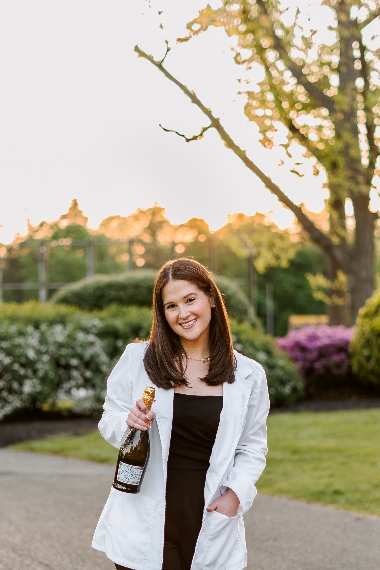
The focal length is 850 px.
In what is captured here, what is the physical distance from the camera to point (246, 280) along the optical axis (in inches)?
2289

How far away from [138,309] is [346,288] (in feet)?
13.7

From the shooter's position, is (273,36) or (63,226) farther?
(63,226)

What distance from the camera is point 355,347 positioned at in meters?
15.8

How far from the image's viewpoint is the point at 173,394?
307 centimetres

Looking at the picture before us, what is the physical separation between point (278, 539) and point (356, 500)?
1.78 meters

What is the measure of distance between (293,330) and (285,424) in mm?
6624

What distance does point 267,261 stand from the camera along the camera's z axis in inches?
758

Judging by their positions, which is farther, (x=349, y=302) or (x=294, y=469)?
(x=349, y=302)

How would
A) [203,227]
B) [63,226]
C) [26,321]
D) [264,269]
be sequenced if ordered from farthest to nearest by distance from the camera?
[63,226] → [203,227] → [264,269] → [26,321]

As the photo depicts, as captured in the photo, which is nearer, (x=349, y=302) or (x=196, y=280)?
(x=196, y=280)

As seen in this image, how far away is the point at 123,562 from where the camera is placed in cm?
292

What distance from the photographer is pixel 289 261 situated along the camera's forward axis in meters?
62.1

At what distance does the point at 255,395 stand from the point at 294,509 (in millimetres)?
5234

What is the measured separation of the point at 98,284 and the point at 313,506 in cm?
1085

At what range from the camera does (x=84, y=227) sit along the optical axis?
65.8 metres

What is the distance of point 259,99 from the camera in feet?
37.7

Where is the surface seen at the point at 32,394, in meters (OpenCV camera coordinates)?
(-2.64, 1.83, 14.04)

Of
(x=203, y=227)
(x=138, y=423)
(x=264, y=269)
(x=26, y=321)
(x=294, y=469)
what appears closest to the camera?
(x=138, y=423)

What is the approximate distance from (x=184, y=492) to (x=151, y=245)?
44.6 metres

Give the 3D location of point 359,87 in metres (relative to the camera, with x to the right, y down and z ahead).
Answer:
(2.74, -3.18, 14.13)

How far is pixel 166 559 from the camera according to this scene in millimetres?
2916

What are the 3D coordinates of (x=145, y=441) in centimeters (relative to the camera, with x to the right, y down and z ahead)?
(-16, 56, 301)
